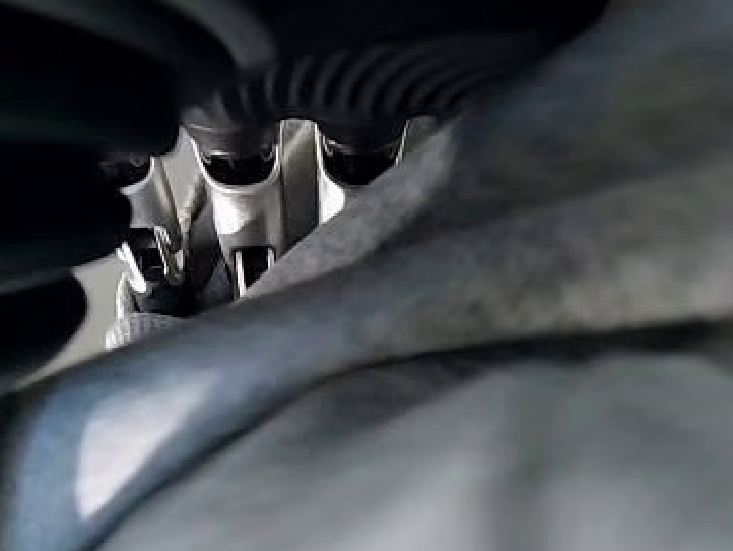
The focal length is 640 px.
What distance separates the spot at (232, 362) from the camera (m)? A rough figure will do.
0.07 m
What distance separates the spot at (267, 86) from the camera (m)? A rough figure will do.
0.09 m
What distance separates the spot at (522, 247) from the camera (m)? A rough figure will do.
0.07 m
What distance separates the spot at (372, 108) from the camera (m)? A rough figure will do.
0.10 m
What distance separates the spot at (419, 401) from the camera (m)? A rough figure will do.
0.06 m
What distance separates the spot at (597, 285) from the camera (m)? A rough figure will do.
0.06 m
